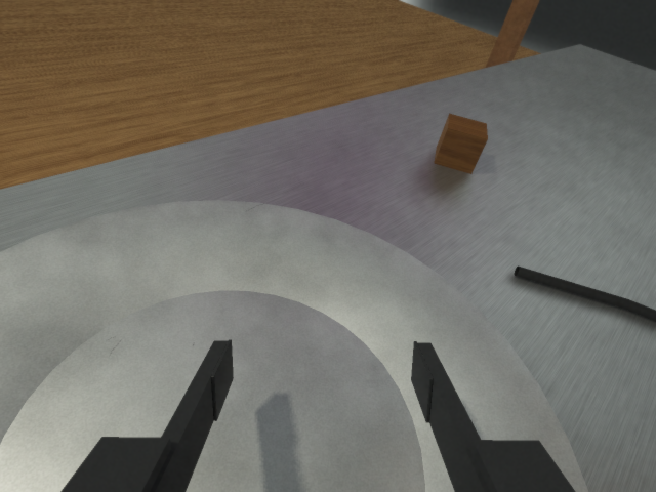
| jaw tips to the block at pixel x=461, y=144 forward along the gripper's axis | 211 mm |
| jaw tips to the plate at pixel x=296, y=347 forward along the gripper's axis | 40 mm |
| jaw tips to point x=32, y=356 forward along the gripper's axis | 16 mm |
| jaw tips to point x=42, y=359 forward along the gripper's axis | 16 mm |
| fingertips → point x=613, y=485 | 131 mm |
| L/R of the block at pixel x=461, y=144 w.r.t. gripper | right |
